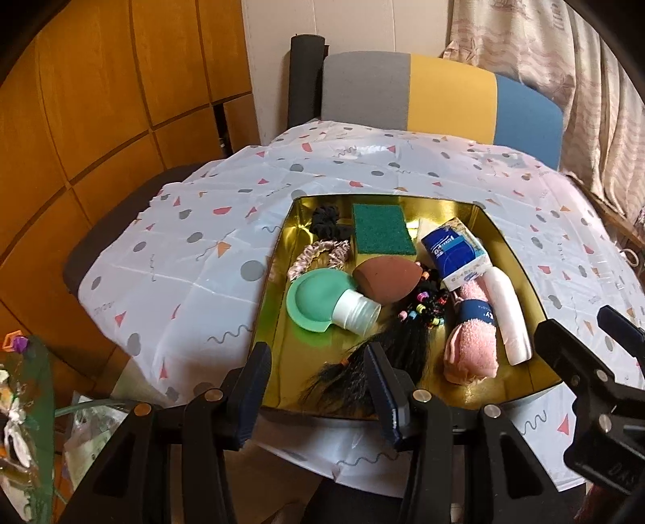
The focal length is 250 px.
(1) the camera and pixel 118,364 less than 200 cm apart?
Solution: yes
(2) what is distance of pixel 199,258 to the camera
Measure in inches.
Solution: About 13.1 in from the camera.
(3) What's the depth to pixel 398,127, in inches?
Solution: I'd say 32.7 in.
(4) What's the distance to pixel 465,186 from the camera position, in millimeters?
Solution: I'd estimate 450 mm.
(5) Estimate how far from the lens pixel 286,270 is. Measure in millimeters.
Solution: It's roughly 274 mm from the lens.
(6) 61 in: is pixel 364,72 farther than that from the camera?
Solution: no
